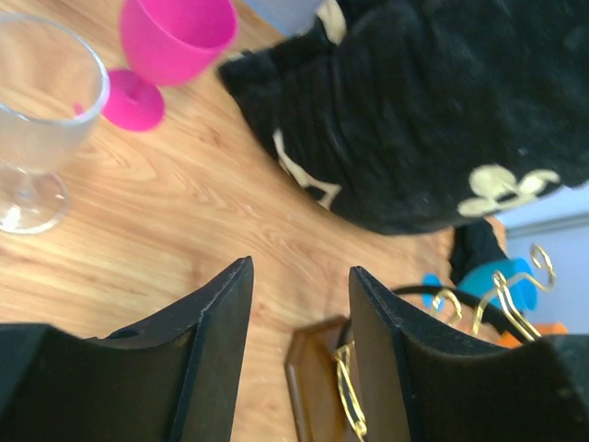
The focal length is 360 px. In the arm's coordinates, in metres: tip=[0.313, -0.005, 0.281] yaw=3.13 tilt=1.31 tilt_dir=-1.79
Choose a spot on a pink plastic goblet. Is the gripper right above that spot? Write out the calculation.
Pink plastic goblet: pixel (172, 39)
Going straight down, the gripper lands at: (131, 316)
Offset right in the image ≈ -0.047 m (as if seen from straight overhead; perspective puts the point's pixel right of the landing spot)
Offset up in the image ≈ 0.179 m
Image right, in the arm's axes = (cos(yaw), sin(yaw)) = (cos(3.13), sin(3.13)) = (-1.000, 0.012)
Image up, in the arm's axes = (-sin(yaw), cos(yaw)) = (-0.012, -1.000)
Move = offset right * image right + offset up * image up = -0.047 * (-1.000, 0.012) + 0.179 * (-0.012, -1.000) = (0.045, -0.180) m
New position = tip + move = (0.313, -0.005) + (0.045, -0.180) = (0.358, -0.185) m
Length of the move = sqrt(0.045^2 + (-0.180)^2) = 0.186 m
Lined up (within 0.02 m)? 0.186 >= 0.02, so no
